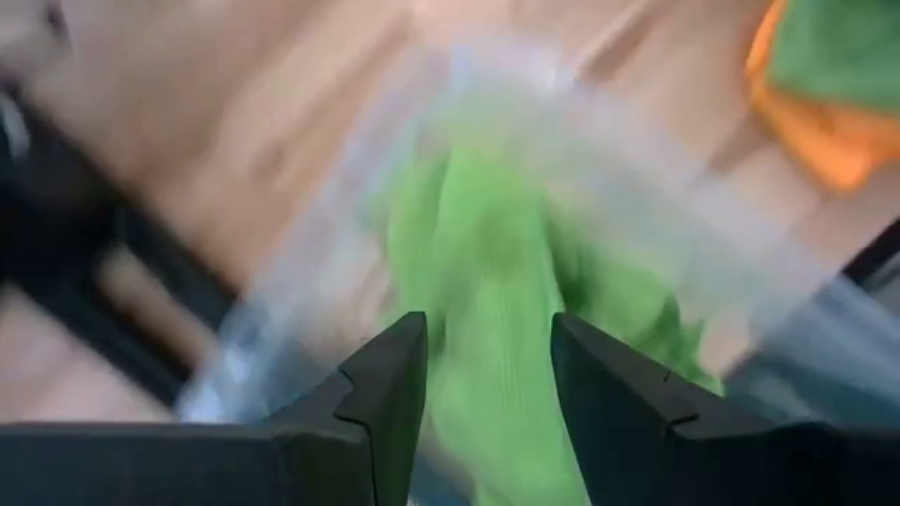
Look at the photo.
### The orange cloth @ (x=841, y=138) would vanish from the frame earliest under a pan in which direction, right or left?
left

### Is a left pan the correct fix for the orange cloth @ (x=841, y=138) being off-centre?
no

